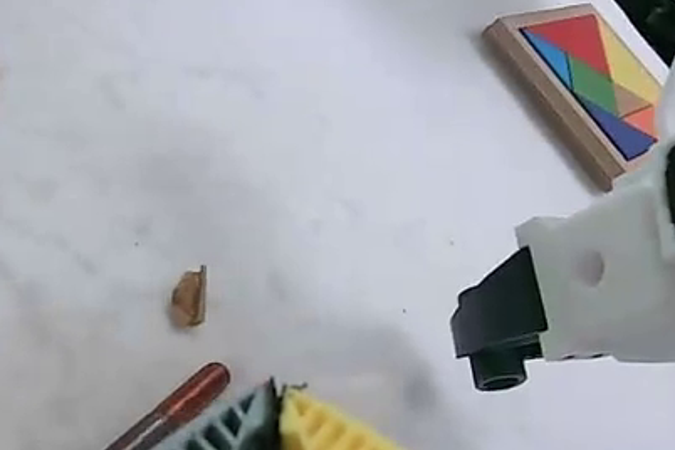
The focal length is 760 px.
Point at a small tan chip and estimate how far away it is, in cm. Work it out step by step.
Location: (190, 296)
Edge pixels: (188, 271), (188, 328)
Span in the image = 328 - 271 = 57 px
Physical span ~ 2.0 cm
Distance from the camera = focal length * physical span / span in the image = 760 * 2.0 / 57 = 26.7 cm
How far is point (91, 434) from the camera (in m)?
0.23
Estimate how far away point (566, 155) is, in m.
0.47
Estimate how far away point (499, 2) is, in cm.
55.4
